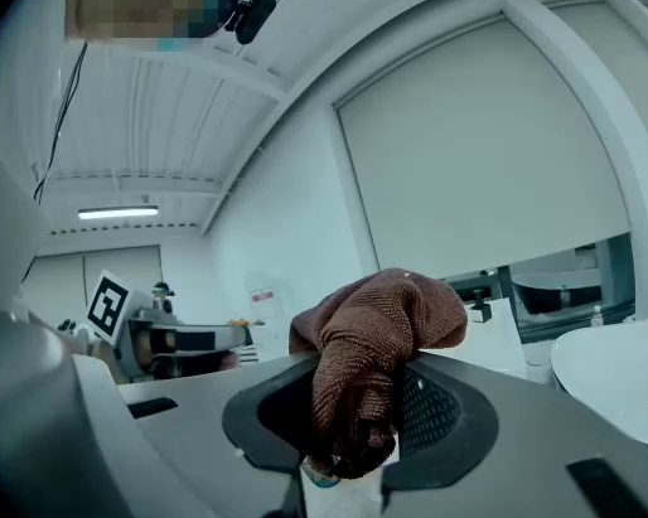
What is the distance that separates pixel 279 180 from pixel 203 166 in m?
1.436

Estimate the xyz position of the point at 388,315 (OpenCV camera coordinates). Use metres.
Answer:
(0.031, 0.028, 0.086)

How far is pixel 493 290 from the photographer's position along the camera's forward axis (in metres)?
1.152

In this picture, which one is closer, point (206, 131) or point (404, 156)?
point (404, 156)

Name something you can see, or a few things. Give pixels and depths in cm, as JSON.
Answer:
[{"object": "cloth", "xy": [372, 345], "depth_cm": 7.8}]

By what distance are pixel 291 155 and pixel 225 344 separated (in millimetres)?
1842

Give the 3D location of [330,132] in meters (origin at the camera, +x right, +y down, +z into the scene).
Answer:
(0.027, -0.992, 1.348)

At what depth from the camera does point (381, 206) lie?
124.8cm

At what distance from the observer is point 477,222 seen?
813 mm

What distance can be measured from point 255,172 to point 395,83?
1819 mm

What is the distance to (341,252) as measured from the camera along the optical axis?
1.317 m

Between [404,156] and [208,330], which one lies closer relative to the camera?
[208,330]

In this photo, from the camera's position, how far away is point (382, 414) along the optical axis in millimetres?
72

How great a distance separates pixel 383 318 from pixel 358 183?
143.8 cm

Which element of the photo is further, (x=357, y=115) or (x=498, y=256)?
(x=357, y=115)

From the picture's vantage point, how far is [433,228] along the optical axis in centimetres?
100.2

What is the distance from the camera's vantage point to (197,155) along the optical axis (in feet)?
6.956

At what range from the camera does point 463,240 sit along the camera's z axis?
878mm
